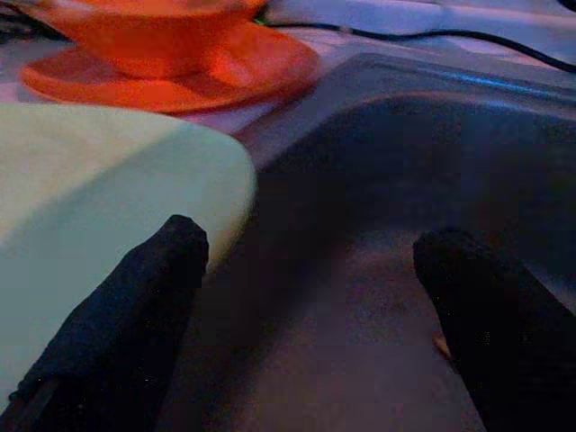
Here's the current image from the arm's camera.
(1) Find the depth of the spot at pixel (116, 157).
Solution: 18.2 cm.
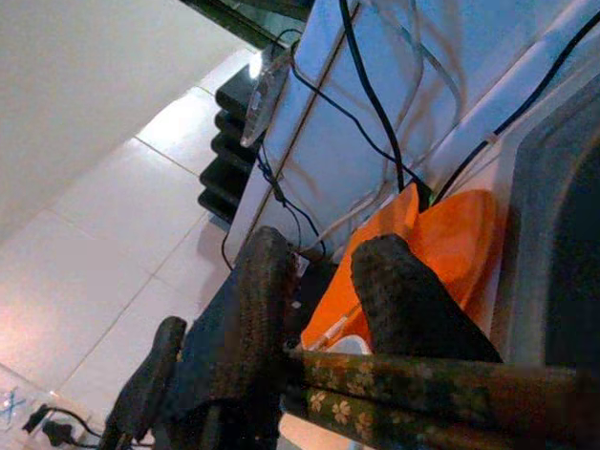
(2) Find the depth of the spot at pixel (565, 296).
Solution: 21.9 cm.
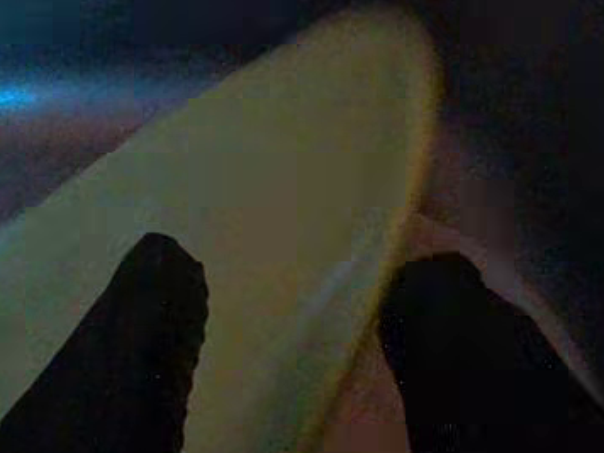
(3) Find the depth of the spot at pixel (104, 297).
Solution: 8.4 cm.
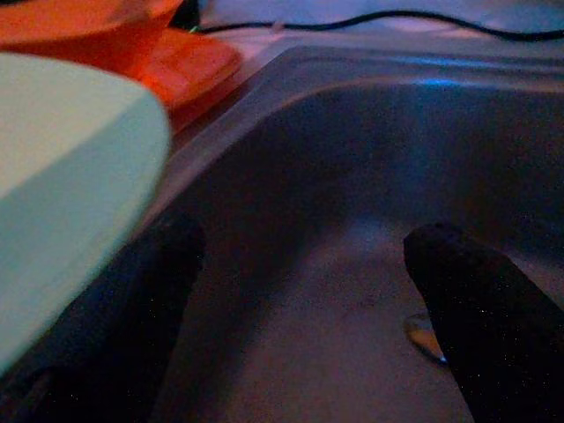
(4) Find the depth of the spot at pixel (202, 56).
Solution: 29.2 cm.
